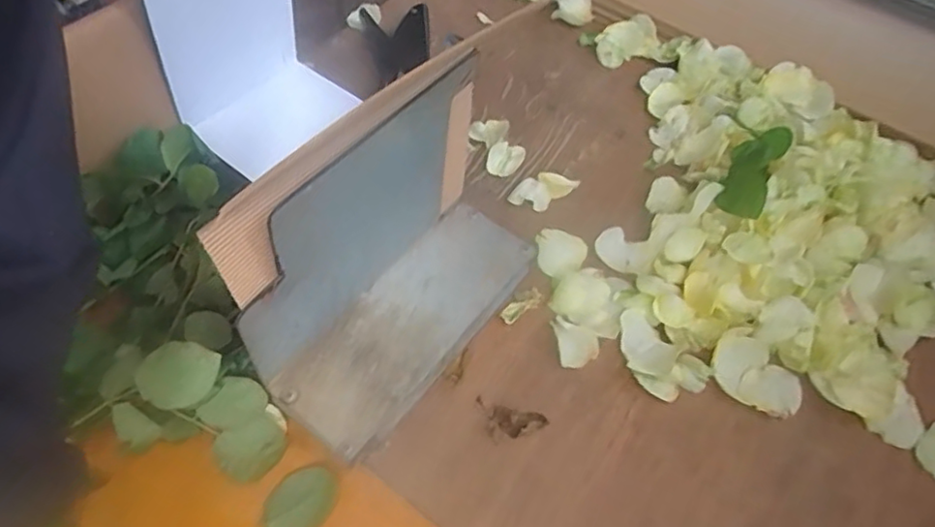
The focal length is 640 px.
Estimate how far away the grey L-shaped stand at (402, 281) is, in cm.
43.8
